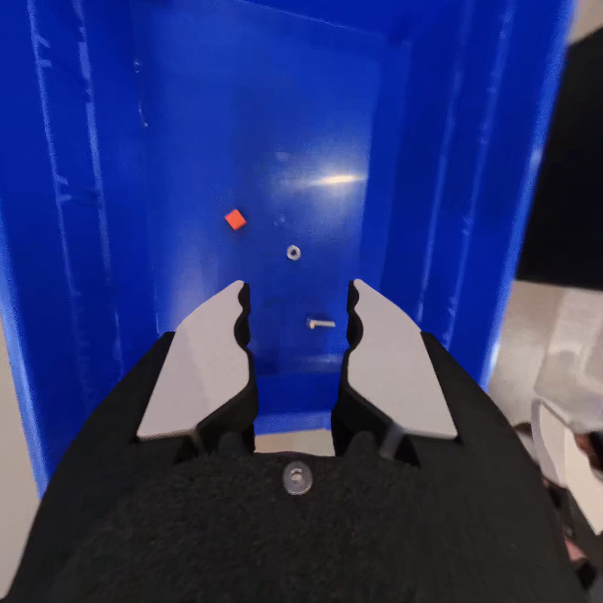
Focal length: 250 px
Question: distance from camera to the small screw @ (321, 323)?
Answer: about 21.6 cm

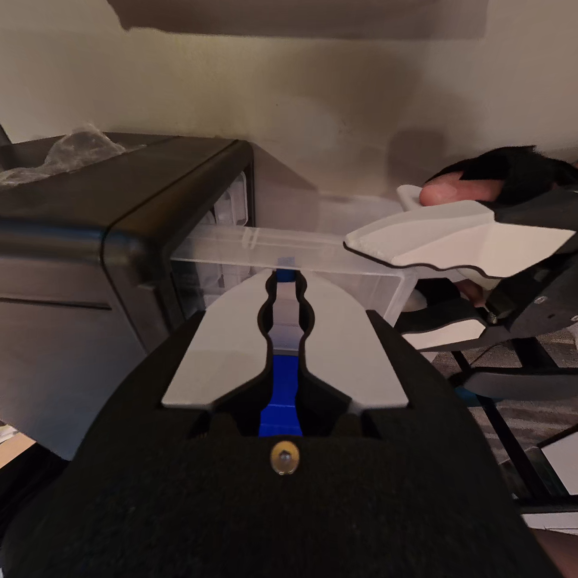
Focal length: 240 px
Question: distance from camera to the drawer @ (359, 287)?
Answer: about 11.9 cm

